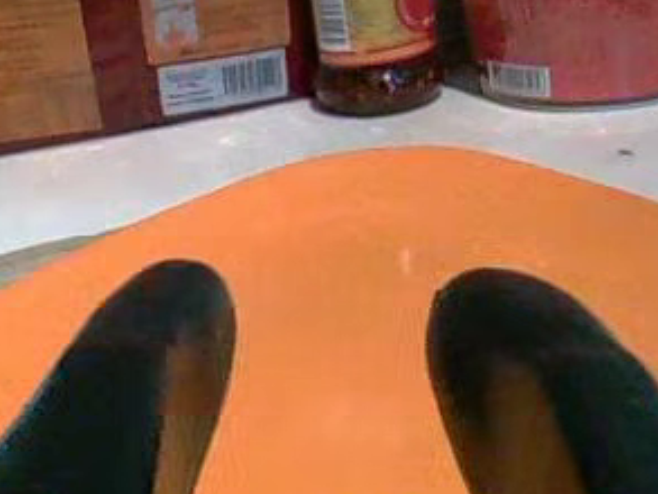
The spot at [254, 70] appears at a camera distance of 43.9 cm.
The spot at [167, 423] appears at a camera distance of 7.3 cm.
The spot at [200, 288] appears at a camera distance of 9.8 cm.
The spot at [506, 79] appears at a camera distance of 40.0 cm.
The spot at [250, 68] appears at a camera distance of 43.8 cm.
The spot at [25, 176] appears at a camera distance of 40.0 cm.
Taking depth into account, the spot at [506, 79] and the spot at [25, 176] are 21.9 cm apart.
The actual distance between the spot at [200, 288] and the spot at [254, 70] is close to 35.4 cm.
